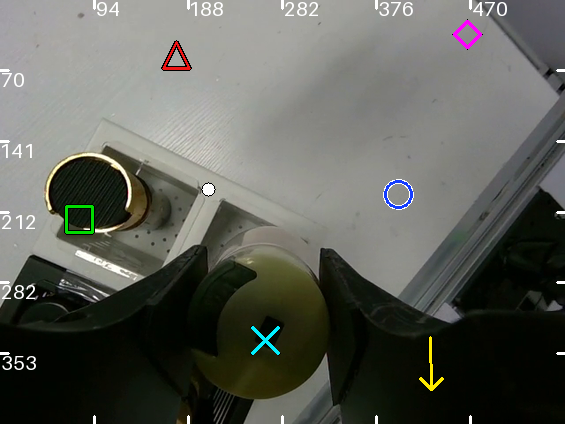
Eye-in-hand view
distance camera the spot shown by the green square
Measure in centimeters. 18.0 centimetres
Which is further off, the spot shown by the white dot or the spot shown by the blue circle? The spot shown by the blue circle
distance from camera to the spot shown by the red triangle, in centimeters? 38.5 centimetres
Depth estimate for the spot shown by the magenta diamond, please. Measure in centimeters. 45.6 centimetres
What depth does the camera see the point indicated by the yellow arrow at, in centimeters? 5.1 centimetres
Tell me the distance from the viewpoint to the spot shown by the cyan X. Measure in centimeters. 10.8 centimetres
